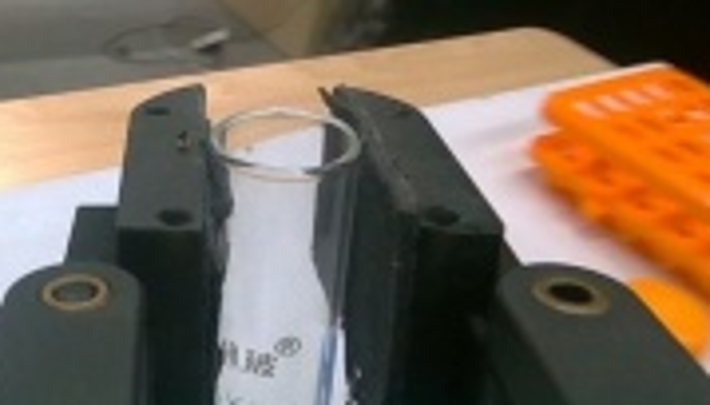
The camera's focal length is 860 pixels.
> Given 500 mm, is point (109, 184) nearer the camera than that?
Yes
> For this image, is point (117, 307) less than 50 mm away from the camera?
No
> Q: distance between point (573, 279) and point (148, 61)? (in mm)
Roughly 1923 mm
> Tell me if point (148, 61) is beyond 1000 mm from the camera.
Yes
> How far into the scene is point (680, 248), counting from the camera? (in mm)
Roughly 438 mm
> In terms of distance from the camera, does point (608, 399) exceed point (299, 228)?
No
